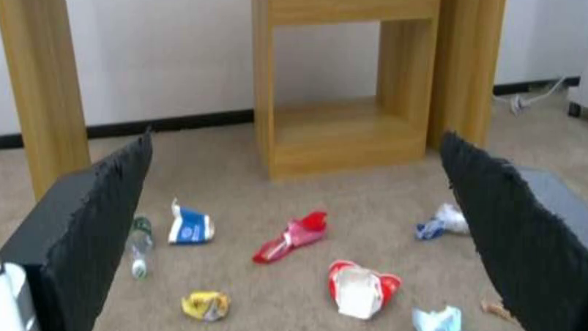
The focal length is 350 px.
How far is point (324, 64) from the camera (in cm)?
164.1
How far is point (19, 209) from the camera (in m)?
1.103
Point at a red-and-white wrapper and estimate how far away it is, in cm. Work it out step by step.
Pixel: (359, 289)
Edge pixels: (329, 282), (388, 300)
Apparent size = sqrt((388 - 329)^2 + (300 - 282)^2) = 62 px
Actual size ≈ 12.6 cm
Depth = focal length * actual size / apparent size = 350 * 12.6 / 62 = 71.1 cm
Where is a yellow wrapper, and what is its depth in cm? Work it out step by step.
Pixel: (208, 306)
Edge pixels: (181, 306), (228, 306)
Apparent size = 228 - 181 = 47 px
Actual size ≈ 10.1 cm
Depth = focal length * actual size / apparent size = 350 * 10.1 / 47 = 75.2 cm
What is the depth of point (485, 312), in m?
0.735
